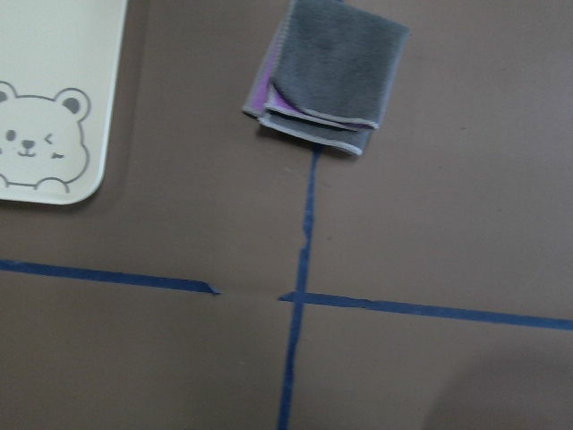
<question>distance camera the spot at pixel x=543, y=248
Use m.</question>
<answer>0.401 metres</answer>
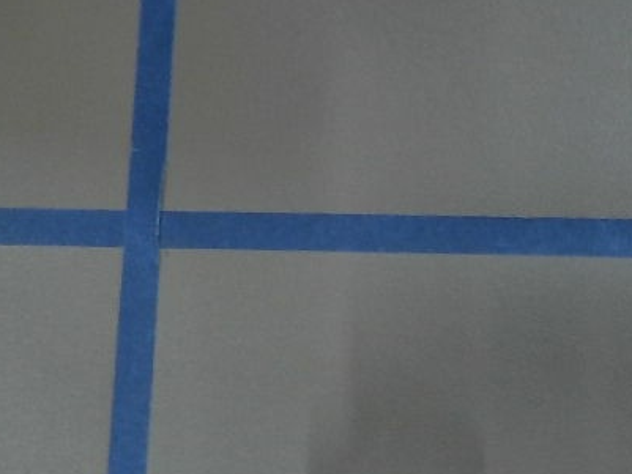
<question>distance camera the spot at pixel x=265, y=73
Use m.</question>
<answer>0.195 metres</answer>
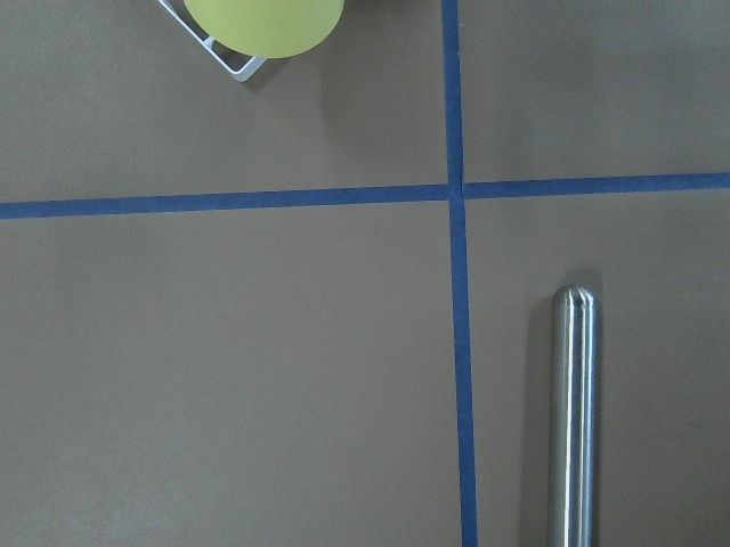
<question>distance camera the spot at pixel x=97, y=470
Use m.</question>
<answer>0.331 metres</answer>
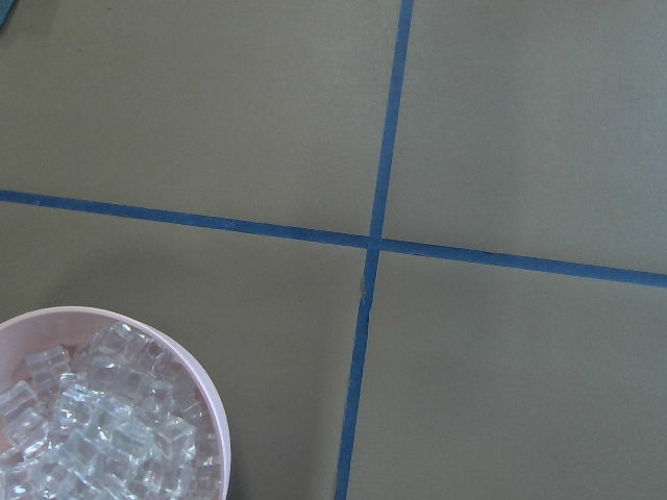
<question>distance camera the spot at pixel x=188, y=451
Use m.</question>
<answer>0.322 metres</answer>
